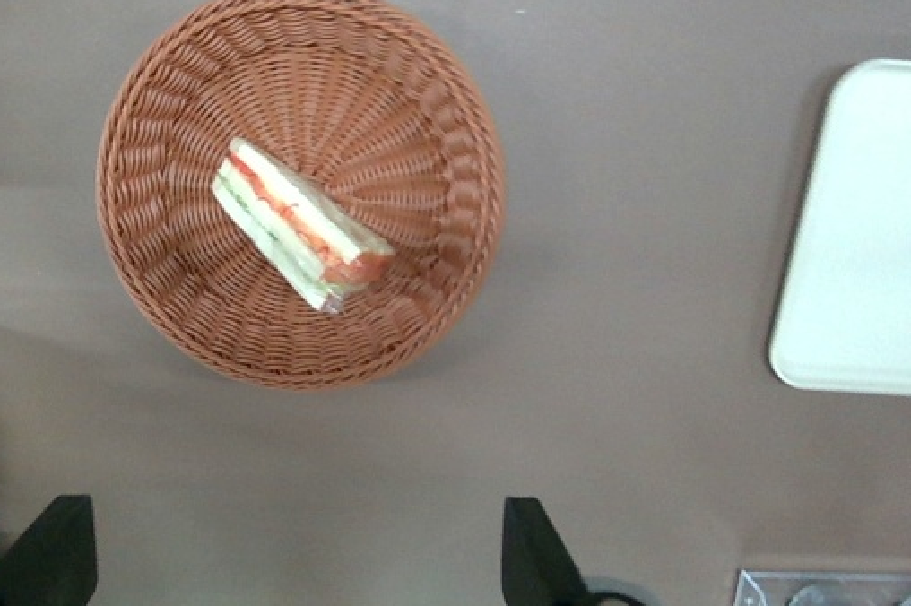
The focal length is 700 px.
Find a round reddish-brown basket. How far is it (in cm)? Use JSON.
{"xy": [404, 115], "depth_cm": 52.6}
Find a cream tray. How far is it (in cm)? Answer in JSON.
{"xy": [861, 232], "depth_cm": 55.7}
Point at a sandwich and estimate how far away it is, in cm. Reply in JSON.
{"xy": [303, 223], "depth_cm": 45.9}
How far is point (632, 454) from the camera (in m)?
0.612
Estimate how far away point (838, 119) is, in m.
0.533
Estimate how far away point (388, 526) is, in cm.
63.2
